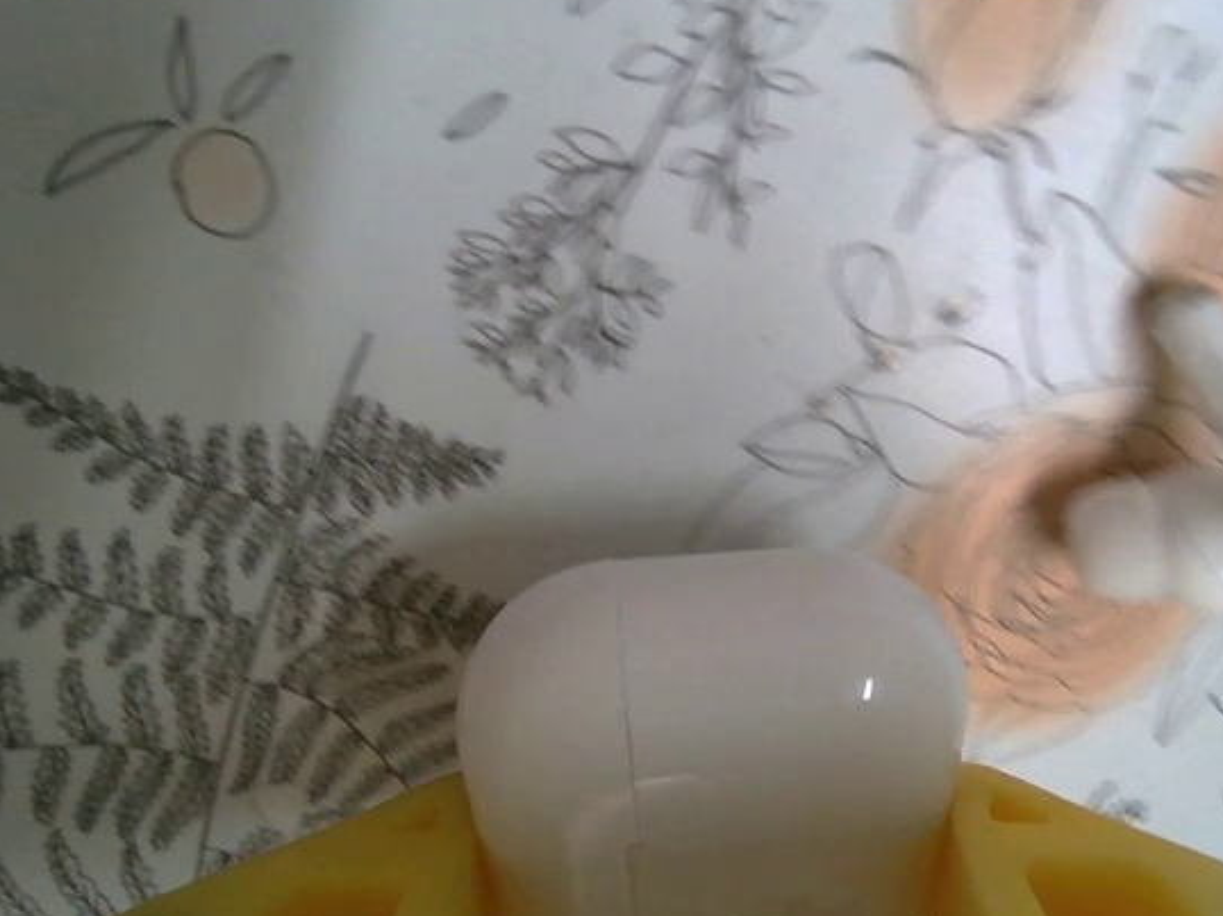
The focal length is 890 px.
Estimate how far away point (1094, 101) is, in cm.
7.7
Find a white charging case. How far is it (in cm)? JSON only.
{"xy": [712, 742], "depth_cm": 6.6}
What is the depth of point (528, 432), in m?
0.084
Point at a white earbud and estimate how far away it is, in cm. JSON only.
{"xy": [1217, 539], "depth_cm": 8.3}
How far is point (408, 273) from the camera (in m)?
0.077
